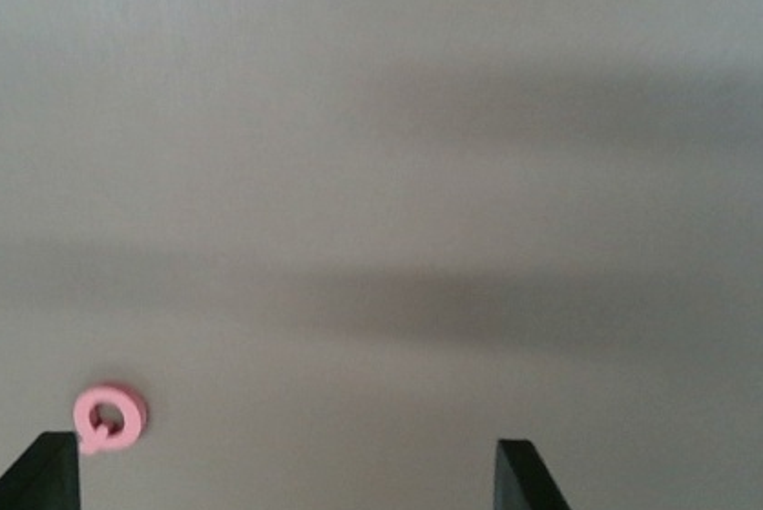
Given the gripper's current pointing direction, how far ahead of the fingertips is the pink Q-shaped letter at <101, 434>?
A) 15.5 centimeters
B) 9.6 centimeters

A

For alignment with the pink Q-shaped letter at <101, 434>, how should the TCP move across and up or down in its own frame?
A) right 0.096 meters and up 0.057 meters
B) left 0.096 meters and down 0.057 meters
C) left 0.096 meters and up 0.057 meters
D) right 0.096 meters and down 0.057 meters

B

